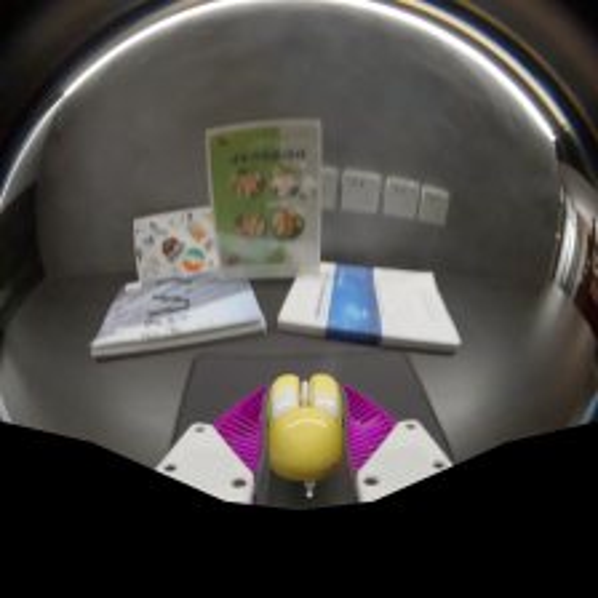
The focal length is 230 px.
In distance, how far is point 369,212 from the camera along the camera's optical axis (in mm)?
502

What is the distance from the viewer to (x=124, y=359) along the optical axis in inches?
10.76

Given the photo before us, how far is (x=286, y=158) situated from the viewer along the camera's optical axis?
0.367 m

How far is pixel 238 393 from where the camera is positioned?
248 millimetres

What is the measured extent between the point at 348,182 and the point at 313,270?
212mm

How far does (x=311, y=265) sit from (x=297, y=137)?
0.846 feet

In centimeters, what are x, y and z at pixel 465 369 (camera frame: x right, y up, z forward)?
(26.5, -11.4, 28.8)

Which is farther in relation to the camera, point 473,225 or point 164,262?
point 473,225

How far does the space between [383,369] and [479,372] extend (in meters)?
0.182

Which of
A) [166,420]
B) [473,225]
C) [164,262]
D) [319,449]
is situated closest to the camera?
[319,449]

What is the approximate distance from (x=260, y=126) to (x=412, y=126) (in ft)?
1.172

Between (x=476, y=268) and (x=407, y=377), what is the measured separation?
57.8 cm

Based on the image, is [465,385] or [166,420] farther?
[465,385]

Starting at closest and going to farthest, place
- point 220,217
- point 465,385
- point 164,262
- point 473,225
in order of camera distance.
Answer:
point 465,385 → point 220,217 → point 164,262 → point 473,225

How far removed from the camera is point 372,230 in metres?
0.527

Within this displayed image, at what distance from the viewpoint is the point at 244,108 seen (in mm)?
363

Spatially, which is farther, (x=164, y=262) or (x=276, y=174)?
(x=164, y=262)

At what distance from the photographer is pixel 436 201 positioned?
48.3cm

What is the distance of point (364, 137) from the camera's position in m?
0.411

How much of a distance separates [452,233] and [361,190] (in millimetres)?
304

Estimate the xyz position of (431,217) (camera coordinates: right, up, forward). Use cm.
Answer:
(34.0, 20.9, 50.8)

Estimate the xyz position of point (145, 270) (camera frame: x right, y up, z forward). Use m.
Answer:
(-0.365, 0.065, 0.464)

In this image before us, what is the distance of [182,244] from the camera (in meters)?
0.475
